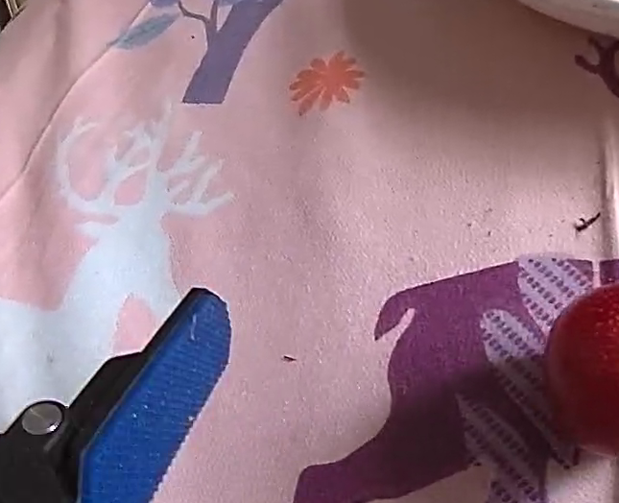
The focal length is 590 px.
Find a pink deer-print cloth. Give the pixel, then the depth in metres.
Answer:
[334,227], 0.189 metres

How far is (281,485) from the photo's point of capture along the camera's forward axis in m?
0.149

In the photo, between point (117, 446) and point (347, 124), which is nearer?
point (117, 446)

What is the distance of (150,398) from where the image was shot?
3.71 inches

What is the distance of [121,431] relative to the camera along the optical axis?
3.33 inches

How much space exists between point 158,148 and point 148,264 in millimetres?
61

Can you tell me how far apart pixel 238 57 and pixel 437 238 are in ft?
0.483

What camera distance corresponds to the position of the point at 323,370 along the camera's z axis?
0.535ft

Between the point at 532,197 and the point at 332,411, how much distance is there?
0.085 metres

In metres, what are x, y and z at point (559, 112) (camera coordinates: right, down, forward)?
(0.083, -0.045, 0.179)

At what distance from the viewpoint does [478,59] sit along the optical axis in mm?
207

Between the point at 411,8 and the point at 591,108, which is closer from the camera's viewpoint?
the point at 591,108

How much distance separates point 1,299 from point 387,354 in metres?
0.161

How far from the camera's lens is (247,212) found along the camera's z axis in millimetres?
207

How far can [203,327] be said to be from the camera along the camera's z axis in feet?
0.377

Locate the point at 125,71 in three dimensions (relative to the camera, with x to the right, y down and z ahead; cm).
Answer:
(-10.1, -8.8, 29.3)

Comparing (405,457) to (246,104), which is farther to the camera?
(246,104)

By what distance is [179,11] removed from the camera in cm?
31.5
